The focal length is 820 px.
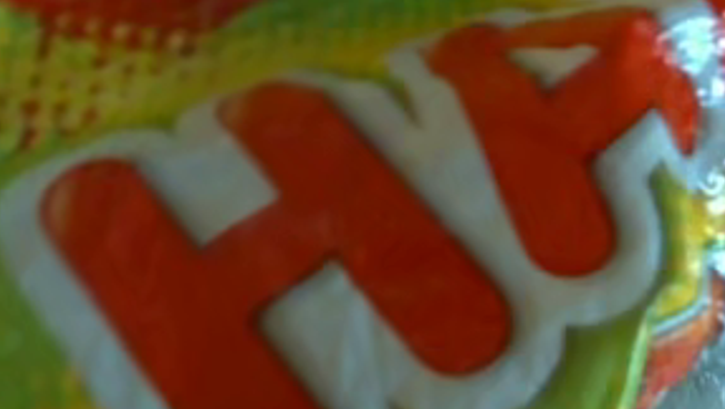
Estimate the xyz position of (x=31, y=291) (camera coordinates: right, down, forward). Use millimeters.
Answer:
(-22, 6, 60)

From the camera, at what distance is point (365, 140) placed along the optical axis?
0.061 metres

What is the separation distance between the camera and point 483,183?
0.061m

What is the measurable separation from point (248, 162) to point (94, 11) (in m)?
0.024

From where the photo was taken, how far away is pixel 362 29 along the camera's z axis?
0.082 meters

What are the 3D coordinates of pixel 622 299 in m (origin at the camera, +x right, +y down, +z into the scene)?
(0.020, 0.007, 0.062)

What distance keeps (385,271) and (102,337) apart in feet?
0.065

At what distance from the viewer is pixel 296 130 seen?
61 millimetres

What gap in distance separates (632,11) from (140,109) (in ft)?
0.144

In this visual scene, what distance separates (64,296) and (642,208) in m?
0.043

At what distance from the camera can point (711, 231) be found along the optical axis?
0.224 feet

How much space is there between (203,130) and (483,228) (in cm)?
2.2

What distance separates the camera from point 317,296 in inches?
2.35

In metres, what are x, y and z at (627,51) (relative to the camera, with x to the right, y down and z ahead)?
(0.021, -0.012, 0.063)

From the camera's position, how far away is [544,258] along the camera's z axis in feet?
0.200

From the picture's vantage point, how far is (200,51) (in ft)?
0.253

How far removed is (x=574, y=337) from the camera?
61 mm

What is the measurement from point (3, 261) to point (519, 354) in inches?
1.45
